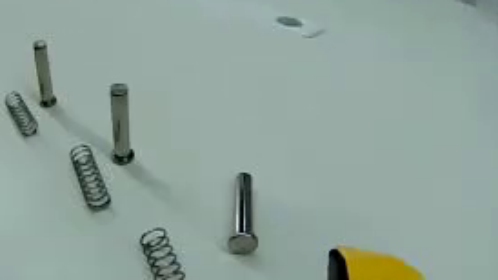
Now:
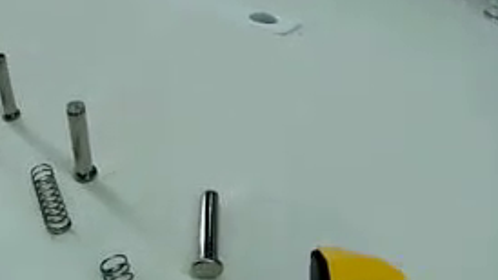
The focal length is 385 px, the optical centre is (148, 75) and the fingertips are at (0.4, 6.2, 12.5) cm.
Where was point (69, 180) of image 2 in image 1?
[107, 163]
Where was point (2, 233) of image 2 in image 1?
[42, 211]
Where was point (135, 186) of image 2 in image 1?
[170, 169]
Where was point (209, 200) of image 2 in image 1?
[244, 182]
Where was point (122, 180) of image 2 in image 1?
[156, 165]
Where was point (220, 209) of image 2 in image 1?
[253, 190]
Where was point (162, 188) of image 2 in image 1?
[197, 170]
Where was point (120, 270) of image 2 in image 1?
[160, 242]
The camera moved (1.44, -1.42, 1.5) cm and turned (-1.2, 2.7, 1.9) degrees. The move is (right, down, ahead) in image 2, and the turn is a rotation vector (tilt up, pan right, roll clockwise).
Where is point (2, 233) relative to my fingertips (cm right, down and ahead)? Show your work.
In image 1: (42, 211)
Lens distortion: too large to triangulate
Depth by eye ≈ 20.8 cm
Right of the camera ≈ -8.9 cm
Down from the camera ≈ 9.6 cm
From the fingertips = (right, down, depth) - fingertips = (-8.9, 9.6, 20.8) - (0.4, 6.2, 12.5) = (-9.3, 3.4, 8.3) cm
Between the fingers? no
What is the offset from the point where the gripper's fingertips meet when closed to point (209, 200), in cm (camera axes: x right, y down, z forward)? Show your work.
In image 1: (244, 182)
Lens distortion: small
Without the rotation = (244, 182) rotated by (1.2, -2.7, -1.9) degrees = (228, 169)
Disparity in y = 169 - 200 = -31 px
Pixels from centre = 169 - 75 = 94 px
Depth = (focal length · move down - pixels from centre · move ahead) / disparity = (385 · (-1.42) - 94 · 1.5) / (-31) = (-546.7 - 141) / (-31) = -687.7 / (-31) = 22.2 cm
Right of the camera ≈ 3.7 cm
Down from the camera ≈ 7.6 cm
From the fingertips = (right, down, depth) - fingertips = (3.7, 7.6, 22.2) - (0.4, 6.2, 12.5) = (3.3, 1.4, 9.7) cm
Between the fingers? no
